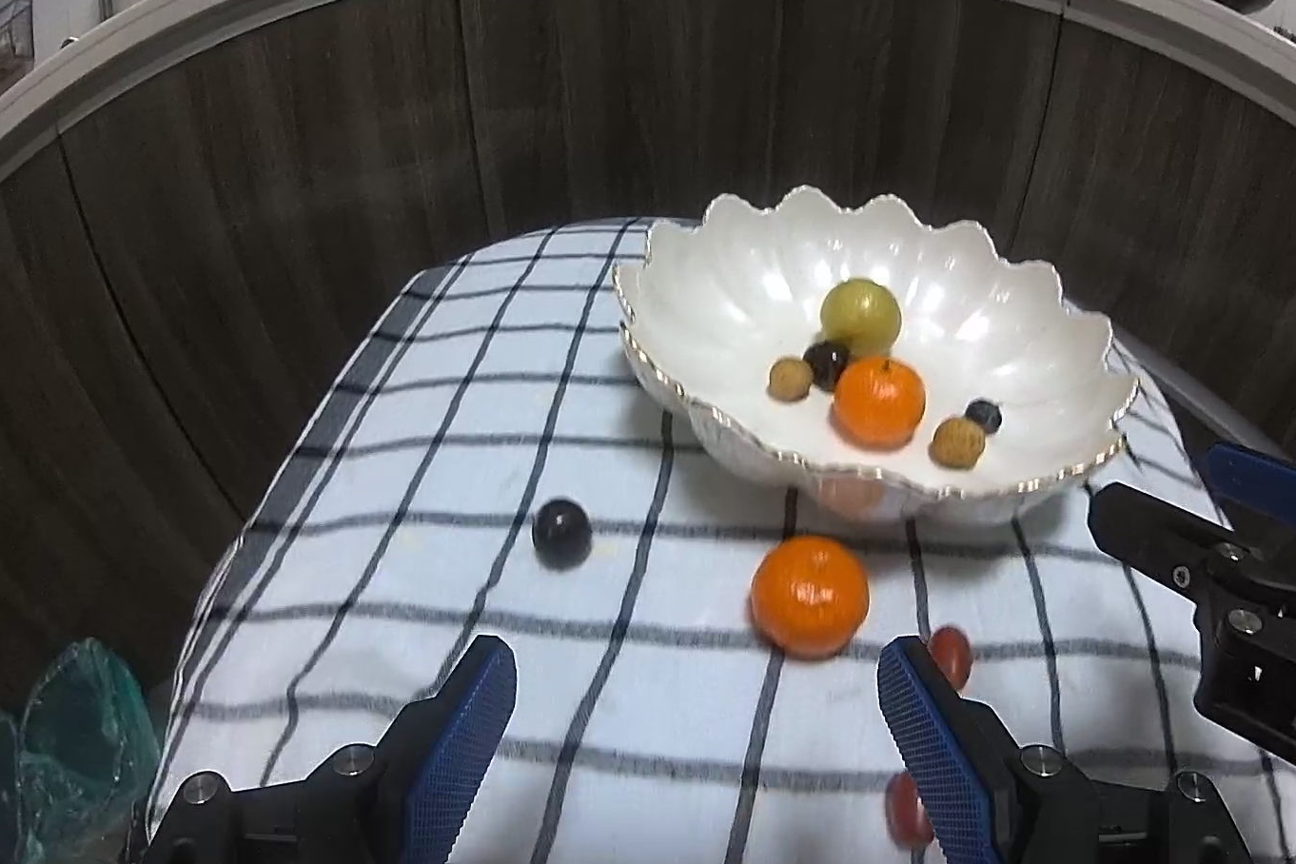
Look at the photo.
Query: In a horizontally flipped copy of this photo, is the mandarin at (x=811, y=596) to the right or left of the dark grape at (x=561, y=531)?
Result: Left
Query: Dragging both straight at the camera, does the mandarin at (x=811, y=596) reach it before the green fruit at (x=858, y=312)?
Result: Yes
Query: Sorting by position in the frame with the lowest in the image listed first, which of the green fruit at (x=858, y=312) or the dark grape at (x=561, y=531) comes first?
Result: The dark grape
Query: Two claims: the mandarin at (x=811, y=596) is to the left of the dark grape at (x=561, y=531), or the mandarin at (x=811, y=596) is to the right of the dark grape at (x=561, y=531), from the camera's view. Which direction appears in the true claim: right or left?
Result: Right
